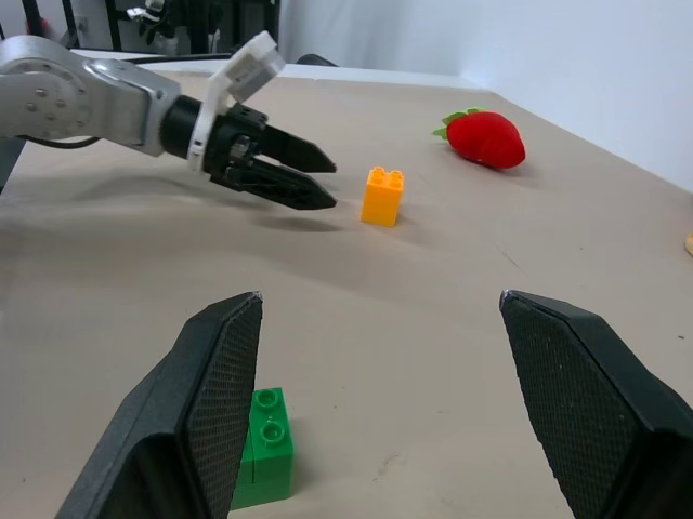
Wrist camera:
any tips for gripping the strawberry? Close slowly around its middle with light force, since it looks soft and could squash or roll.
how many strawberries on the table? There is one strawberry on the table.
What is the true 3D distance from the point at <440, 428> to the green cube at <262, 448> in inches? 3.8
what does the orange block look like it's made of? It looks like hard, glossy plastic.
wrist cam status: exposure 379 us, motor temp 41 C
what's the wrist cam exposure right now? The wrist cam exposure is 379 us.
